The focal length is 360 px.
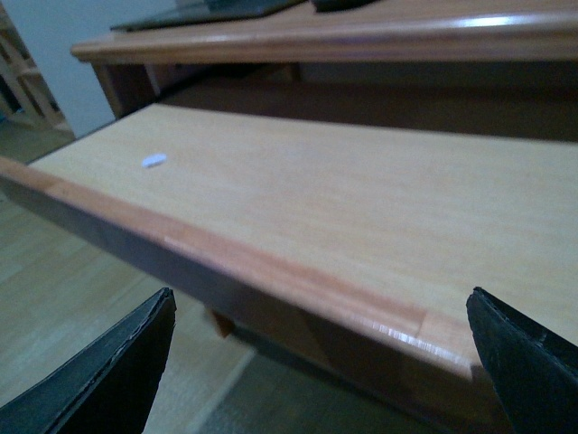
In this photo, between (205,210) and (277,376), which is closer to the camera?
(205,210)

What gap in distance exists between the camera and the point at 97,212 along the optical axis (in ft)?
0.817

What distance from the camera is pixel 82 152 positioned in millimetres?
408

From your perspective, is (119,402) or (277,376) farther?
(277,376)

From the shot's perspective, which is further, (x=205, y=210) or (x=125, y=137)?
(x=125, y=137)

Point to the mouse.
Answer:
[343,4]

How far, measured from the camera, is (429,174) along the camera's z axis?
0.837 feet

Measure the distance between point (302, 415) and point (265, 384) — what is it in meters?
0.113

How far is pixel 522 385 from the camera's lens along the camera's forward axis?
3.20 inches

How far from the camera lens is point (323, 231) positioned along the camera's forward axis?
0.226m

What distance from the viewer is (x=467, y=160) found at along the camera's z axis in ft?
0.856

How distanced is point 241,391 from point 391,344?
84.1 cm

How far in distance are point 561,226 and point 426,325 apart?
12.1 centimetres

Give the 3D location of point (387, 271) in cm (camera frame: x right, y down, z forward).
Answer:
(5.2, 2.7, 19.0)

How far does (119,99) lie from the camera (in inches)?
20.70

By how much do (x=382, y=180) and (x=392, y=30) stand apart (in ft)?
0.367

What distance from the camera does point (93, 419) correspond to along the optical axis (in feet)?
0.217

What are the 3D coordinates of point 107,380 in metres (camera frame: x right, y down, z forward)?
(-0.035, 0.031, 0.070)

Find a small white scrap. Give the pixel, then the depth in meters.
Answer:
[154, 160], 0.353 meters
